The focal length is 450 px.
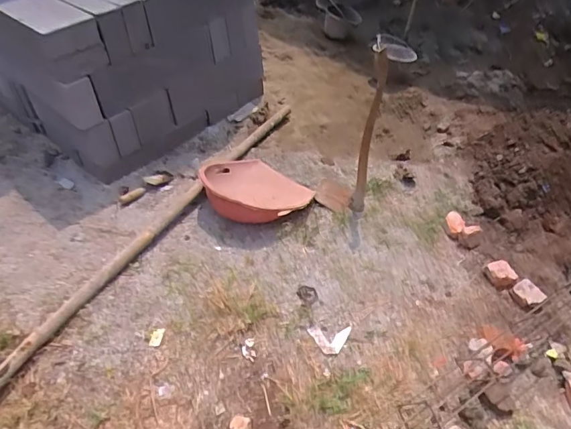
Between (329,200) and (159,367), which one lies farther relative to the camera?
(329,200)

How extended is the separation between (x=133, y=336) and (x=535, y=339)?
1.26 metres

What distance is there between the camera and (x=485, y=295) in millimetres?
1590

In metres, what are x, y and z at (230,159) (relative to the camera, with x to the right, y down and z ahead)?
(-0.227, -0.224, 1.842)

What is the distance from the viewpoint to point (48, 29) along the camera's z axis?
109.2cm

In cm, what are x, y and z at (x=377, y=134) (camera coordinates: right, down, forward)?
(45.3, -39.4, 220.7)

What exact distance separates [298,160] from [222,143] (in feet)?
1.10

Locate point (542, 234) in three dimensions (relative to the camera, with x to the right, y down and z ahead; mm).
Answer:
(1010, 80, 1765)

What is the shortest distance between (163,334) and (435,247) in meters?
1.02

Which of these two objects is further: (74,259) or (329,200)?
(329,200)

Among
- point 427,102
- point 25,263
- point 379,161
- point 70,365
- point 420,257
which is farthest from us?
point 427,102

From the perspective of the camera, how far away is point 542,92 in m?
2.50

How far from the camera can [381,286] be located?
154.5 centimetres

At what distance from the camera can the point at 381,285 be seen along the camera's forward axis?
154.5 cm

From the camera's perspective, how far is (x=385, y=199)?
72.77 inches

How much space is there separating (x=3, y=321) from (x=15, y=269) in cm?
20.7

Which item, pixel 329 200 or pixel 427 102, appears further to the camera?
pixel 427 102

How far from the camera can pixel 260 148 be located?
1.96 meters

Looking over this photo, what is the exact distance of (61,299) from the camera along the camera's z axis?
4.459 feet

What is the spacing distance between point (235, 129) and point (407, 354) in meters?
1.13

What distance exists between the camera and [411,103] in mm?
2380

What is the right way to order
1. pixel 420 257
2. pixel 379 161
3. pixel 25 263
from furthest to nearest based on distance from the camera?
pixel 379 161 → pixel 420 257 → pixel 25 263

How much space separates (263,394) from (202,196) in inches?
30.01
